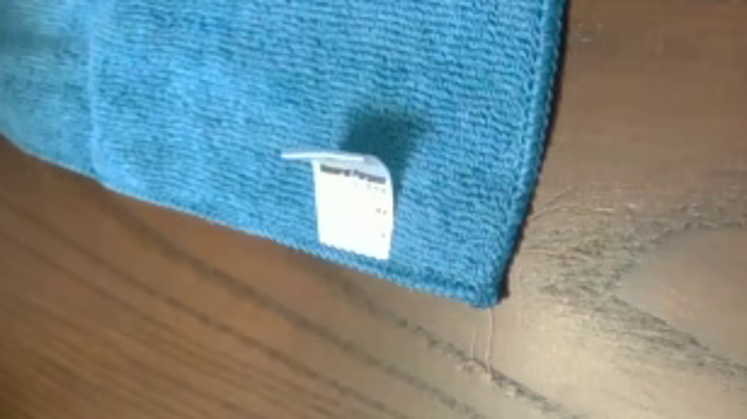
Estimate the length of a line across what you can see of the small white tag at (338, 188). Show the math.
Physical span: about 2.3 cm
Edge pixels: (338, 153), (338, 248)
Apparent span = 248 - 153 = 95 px
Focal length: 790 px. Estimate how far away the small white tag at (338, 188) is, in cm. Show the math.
Distance = focal length * physical span / apparent span = 790 * 2.3 / 95 = 19.1 cm
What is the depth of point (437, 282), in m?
0.184
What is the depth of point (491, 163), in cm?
16.9
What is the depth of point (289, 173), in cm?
20.2
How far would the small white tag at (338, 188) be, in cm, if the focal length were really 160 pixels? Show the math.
Distance = focal length * physical span / apparent span = 160 * 2.3 / 95 = 3.9 cm
